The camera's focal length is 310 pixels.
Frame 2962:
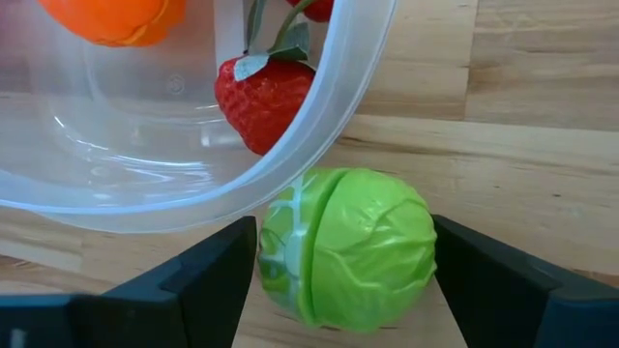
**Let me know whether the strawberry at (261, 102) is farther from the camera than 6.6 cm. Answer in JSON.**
{"estimate": true}

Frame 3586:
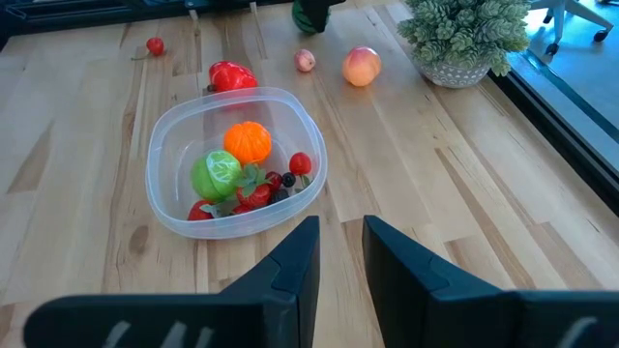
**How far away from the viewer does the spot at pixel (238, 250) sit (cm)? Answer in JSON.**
{"estimate_cm": 30.0}

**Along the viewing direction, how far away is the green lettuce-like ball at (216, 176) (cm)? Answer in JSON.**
{"estimate_cm": 29.3}

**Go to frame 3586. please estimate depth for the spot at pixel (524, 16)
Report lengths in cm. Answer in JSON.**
{"estimate_cm": 34.3}

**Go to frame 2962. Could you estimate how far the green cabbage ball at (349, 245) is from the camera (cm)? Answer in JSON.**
{"estimate_cm": 8.1}

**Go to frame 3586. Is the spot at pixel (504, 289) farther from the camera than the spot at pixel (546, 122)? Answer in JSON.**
{"estimate": false}

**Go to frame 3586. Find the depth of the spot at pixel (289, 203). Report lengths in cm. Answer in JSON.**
{"estimate_cm": 27.7}

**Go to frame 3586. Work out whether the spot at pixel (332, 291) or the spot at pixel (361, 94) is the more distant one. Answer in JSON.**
{"estimate": "spot at pixel (361, 94)"}

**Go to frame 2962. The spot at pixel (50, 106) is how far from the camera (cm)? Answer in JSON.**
{"estimate_cm": 14.9}

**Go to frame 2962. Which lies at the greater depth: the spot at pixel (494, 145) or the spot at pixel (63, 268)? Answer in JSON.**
{"estimate": "spot at pixel (63, 268)"}

